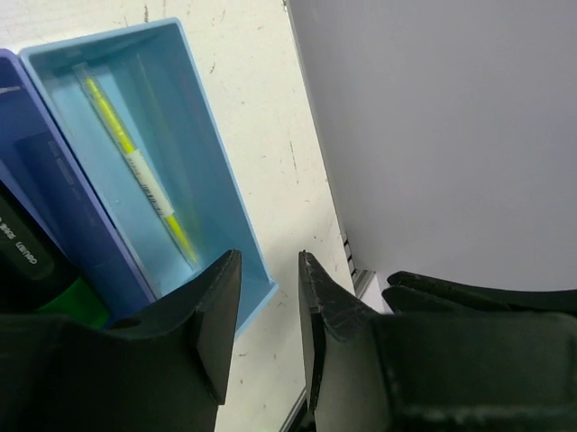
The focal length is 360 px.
Laterally, the thin yellow stick at (135,162) lies away from the gripper tips by 8.8 centimeters to the left.
For the fingertips to be even with the thin yellow stick at (135,162), the arm must advance 8.7 centimeters.
